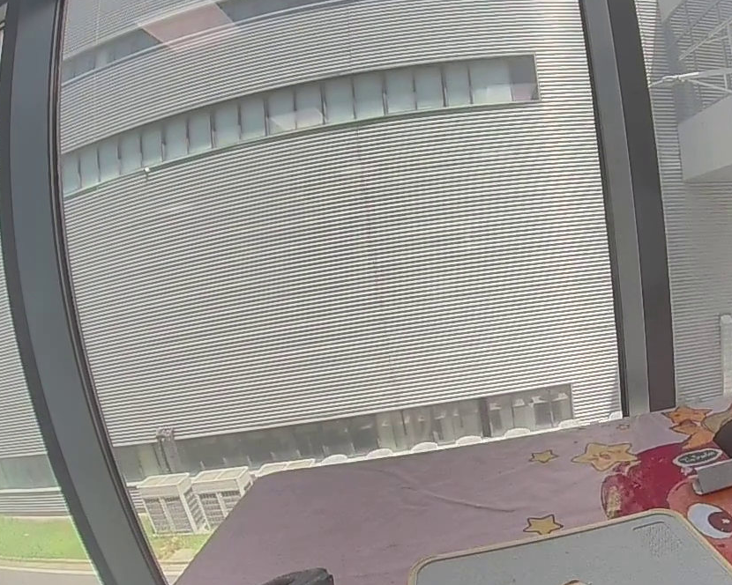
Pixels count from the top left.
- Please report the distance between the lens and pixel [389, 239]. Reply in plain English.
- 1042 mm from the camera.
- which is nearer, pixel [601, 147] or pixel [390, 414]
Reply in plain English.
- Should be pixel [601, 147].
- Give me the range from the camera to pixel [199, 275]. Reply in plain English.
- I'd estimate 1150 mm.
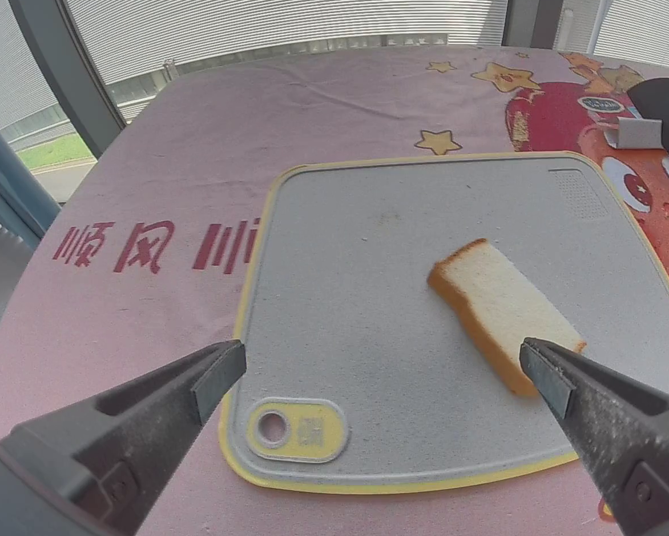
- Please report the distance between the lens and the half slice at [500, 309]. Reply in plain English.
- 127 mm from the camera.
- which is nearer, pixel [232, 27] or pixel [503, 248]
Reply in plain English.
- Should be pixel [503, 248].
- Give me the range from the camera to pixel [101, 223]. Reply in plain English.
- I'd estimate 235 mm.
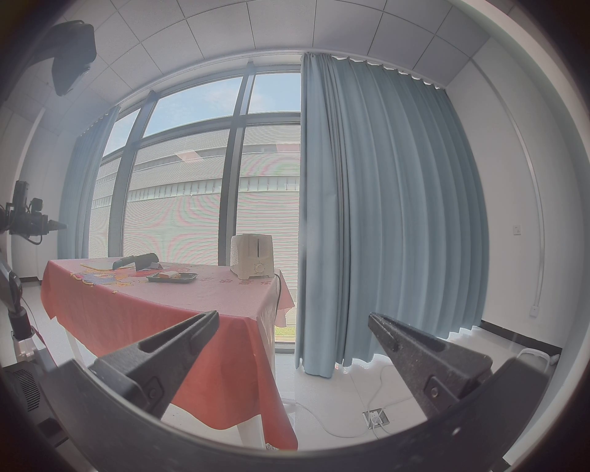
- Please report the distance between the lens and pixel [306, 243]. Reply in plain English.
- 972 mm from the camera.
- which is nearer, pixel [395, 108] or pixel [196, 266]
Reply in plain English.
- Should be pixel [196, 266].
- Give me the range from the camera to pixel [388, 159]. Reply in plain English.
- I'd estimate 1019 mm.
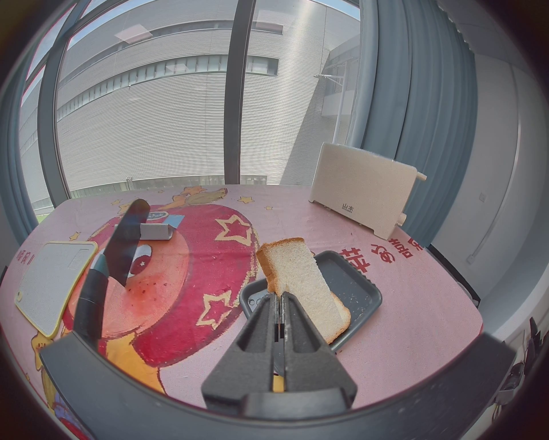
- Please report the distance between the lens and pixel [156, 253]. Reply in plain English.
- 192 mm from the camera.
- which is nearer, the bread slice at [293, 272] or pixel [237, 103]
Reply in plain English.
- Should be the bread slice at [293, 272].
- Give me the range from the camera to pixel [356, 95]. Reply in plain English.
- I'd estimate 539 mm.
